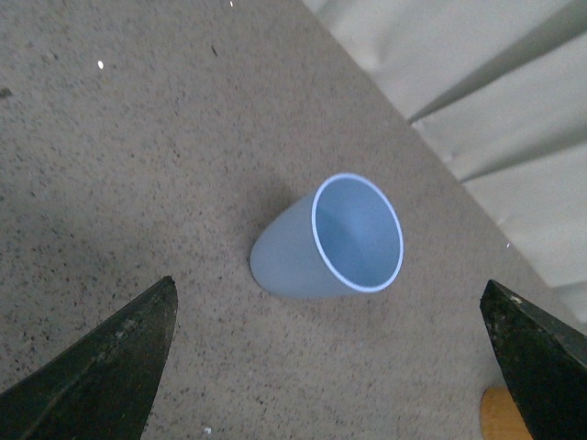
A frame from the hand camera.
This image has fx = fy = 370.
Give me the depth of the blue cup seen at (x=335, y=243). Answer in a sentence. In this image, the depth of the blue cup seen at (x=335, y=243) is roughly 0.295m.
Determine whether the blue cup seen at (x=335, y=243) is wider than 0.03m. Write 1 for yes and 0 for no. 1
